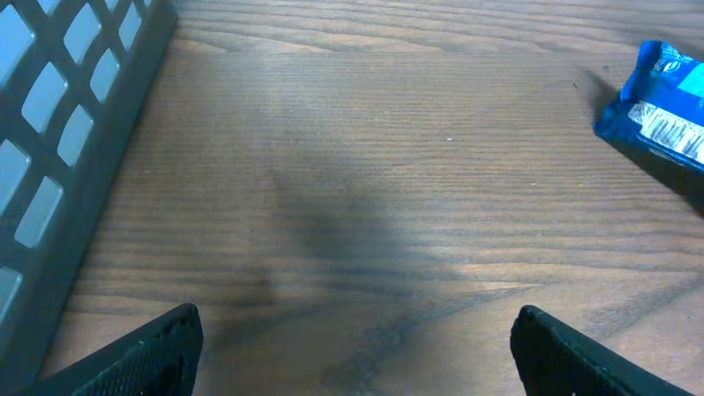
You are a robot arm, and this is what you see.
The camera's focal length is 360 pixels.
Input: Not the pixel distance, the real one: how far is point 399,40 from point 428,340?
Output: Around 21.5 cm.
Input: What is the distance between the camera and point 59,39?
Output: Around 13.3 cm.
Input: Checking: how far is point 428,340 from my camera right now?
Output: Around 17.3 cm.
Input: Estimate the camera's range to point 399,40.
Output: Around 27.3 cm.
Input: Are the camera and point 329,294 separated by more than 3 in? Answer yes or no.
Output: Yes.
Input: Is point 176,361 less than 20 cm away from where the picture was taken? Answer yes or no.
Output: Yes.
